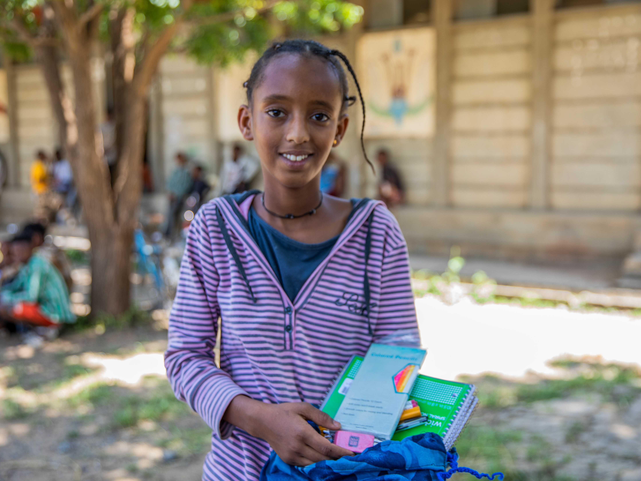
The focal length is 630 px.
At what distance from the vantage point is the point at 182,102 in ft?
38.4

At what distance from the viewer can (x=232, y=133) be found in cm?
1135

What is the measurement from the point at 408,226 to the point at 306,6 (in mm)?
4741

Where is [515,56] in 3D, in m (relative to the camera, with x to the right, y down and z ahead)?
(2.82, -2.66, 9.04)

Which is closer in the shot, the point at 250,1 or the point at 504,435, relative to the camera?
the point at 504,435

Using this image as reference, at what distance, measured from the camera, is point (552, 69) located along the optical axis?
8786 millimetres

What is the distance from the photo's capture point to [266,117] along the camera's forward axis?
4.83ft

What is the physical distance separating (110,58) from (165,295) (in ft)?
11.7

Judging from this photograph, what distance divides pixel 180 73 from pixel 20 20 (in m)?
6.24

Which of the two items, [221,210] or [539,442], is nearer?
[221,210]

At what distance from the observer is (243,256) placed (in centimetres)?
151

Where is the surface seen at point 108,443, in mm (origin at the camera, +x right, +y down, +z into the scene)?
(-1280, 1224, 3803)

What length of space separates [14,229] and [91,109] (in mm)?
3225

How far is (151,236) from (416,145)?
15.5 feet

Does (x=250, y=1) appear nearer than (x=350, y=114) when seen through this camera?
Yes

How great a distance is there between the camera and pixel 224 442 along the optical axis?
1544 millimetres

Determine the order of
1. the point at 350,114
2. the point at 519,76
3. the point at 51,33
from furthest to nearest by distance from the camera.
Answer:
the point at 350,114 → the point at 519,76 → the point at 51,33

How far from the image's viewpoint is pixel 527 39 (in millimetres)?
8938

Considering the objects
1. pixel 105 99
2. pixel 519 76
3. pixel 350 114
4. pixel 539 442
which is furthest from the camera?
pixel 105 99

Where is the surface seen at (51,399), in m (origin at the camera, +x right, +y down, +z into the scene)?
(-1.90, 1.12, 4.45)

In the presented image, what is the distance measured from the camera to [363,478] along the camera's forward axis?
1.16 metres

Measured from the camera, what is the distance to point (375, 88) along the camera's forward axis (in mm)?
10116

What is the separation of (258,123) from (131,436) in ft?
9.84
